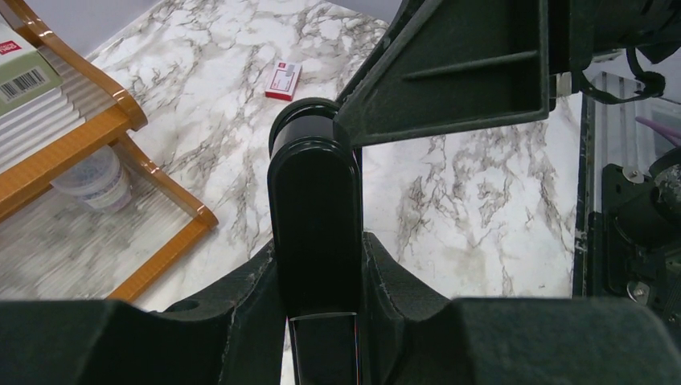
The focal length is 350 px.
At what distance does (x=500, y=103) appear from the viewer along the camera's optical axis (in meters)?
0.14

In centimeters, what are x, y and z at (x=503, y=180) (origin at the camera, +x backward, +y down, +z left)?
(-46.6, -1.6, -22.0)

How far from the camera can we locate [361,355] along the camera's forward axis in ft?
0.42

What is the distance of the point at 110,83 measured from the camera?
0.835ft

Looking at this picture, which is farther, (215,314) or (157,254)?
(157,254)

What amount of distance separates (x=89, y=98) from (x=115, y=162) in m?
0.10

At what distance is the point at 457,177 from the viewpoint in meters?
0.46

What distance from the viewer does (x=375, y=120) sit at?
138 millimetres

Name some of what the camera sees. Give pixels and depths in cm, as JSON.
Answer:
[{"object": "small box", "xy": [283, 79], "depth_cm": 50.6}, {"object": "black bar", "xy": [313, 200], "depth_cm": 10.5}]

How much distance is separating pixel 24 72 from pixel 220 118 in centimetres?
23.3

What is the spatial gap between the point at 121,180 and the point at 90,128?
0.12 m

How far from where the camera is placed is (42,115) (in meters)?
0.25

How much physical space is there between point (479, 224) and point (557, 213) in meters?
0.11

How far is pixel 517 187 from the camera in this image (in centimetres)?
46.2

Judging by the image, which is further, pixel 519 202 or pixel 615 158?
pixel 615 158

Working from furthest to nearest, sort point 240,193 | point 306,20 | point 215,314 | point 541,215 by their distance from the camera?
point 306,20, point 541,215, point 240,193, point 215,314

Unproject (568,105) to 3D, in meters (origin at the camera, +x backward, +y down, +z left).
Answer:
(-0.558, -0.141, -0.369)

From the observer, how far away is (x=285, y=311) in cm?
11.9
